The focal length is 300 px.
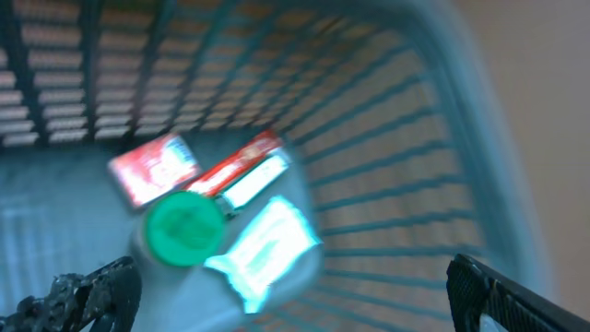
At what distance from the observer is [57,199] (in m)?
0.27

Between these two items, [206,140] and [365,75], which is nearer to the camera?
[365,75]

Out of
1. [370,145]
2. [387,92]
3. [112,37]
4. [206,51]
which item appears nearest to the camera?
[112,37]

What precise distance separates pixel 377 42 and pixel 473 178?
151mm

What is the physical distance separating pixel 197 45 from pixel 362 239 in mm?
279

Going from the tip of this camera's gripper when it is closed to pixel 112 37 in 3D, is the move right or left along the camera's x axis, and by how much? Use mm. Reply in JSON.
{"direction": "left", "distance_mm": 109}

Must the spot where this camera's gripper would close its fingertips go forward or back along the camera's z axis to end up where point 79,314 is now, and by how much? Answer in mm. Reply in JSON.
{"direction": "back", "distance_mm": 28}

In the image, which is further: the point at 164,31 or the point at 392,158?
the point at 392,158

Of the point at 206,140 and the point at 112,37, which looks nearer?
the point at 112,37

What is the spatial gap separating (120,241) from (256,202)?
0.15 m

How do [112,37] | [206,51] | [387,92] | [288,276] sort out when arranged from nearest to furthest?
[112,37]
[206,51]
[387,92]
[288,276]

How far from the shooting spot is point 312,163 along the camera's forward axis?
414 mm

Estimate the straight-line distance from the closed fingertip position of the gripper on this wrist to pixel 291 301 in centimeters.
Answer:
29.6

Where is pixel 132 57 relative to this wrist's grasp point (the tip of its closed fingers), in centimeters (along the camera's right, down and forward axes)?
(-10.9, -10.7, 10.4)

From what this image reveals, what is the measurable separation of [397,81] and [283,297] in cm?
28.1

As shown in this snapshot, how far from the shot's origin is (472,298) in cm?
8.0

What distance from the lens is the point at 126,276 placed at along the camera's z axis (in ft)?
0.28

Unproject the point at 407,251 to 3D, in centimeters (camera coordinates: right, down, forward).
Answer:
(12.0, 9.1, 32.0)

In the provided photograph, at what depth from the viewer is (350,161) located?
366 millimetres

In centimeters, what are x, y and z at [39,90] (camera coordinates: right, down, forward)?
(-17.5, -5.2, 20.2)

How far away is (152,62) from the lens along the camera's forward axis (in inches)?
8.24

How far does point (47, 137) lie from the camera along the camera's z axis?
10.04 inches

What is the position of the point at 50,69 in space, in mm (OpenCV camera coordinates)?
(-155, -61, 187)

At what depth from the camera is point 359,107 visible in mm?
340

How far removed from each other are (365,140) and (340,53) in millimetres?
109

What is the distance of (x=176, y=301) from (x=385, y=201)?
0.25 metres

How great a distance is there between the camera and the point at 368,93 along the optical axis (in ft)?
1.06
